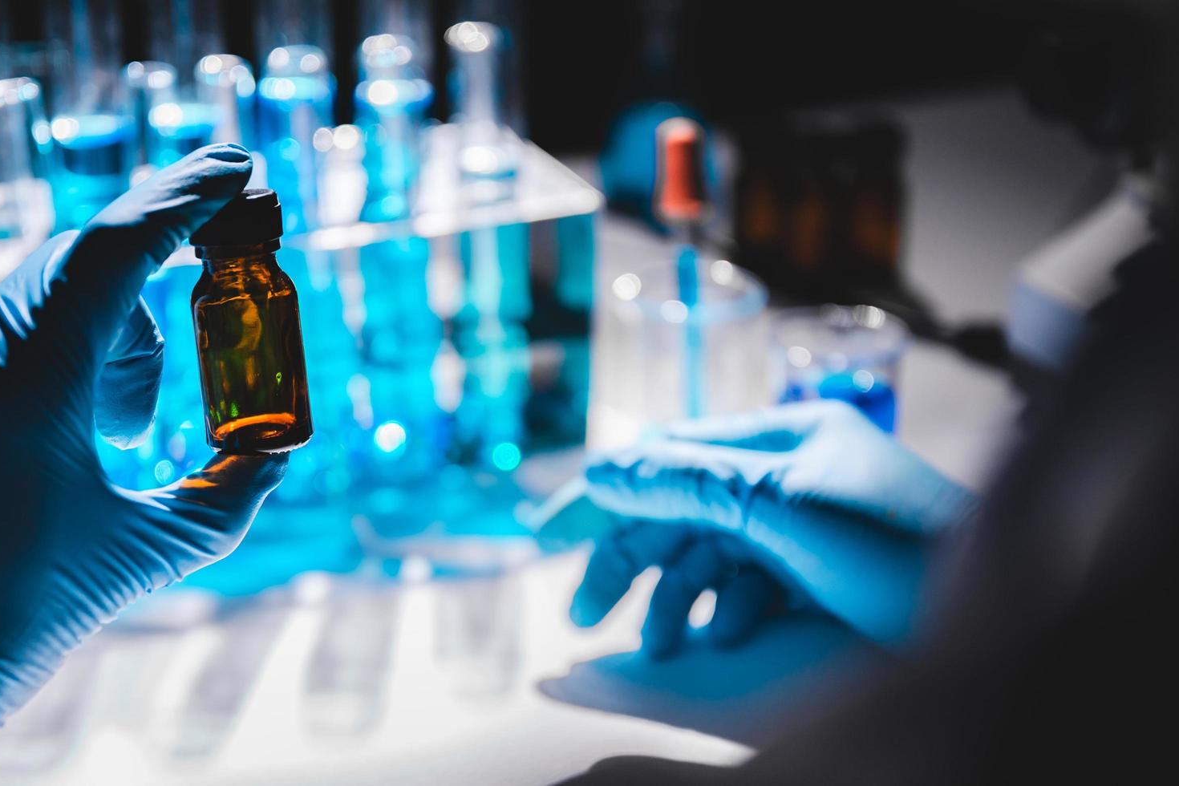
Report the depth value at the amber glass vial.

18.7 in

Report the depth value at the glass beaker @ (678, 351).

27.3 in

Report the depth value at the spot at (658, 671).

22.5 in

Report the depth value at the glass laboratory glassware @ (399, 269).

25.4 in

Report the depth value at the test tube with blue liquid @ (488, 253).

25.9 in

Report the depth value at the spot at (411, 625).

23.9 in

